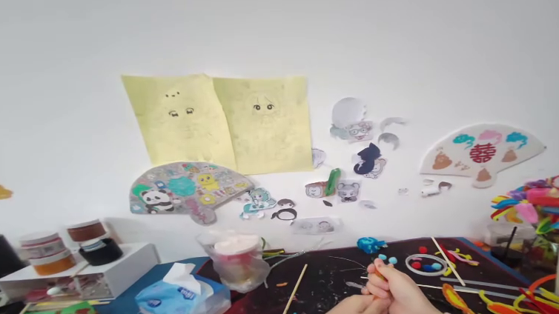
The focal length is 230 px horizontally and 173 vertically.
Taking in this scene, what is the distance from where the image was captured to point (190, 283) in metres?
0.385

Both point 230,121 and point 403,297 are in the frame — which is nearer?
point 403,297

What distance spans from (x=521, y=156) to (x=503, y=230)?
27.6cm

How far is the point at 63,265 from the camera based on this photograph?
0.567 meters

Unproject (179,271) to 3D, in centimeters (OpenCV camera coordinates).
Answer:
(-17.8, 27.3, 40.7)

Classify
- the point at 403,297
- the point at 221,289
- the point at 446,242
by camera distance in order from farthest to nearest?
the point at 446,242 > the point at 221,289 > the point at 403,297

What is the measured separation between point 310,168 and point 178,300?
0.449 m

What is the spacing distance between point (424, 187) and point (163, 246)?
0.780m

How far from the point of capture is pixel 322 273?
484 mm

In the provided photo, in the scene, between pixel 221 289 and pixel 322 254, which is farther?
pixel 322 254

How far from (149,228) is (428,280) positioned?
739mm

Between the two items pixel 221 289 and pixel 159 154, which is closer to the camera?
pixel 221 289

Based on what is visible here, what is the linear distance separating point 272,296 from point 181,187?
16.51 inches

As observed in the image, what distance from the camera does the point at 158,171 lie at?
649 mm

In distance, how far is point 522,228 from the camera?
505 millimetres

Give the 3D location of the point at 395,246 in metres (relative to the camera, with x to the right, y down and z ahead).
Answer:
(0.319, 0.325, 0.561)

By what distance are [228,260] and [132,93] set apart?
538mm

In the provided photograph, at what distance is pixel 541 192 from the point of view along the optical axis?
1.203 feet

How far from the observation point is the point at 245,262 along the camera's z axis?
0.447 metres

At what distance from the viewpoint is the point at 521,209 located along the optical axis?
0.360m

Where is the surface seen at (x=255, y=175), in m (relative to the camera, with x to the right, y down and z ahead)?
(-0.060, 0.068, 0.631)

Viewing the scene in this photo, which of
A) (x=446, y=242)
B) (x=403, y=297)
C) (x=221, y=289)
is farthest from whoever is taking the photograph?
(x=446, y=242)

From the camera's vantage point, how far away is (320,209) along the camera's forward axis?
62.2 cm
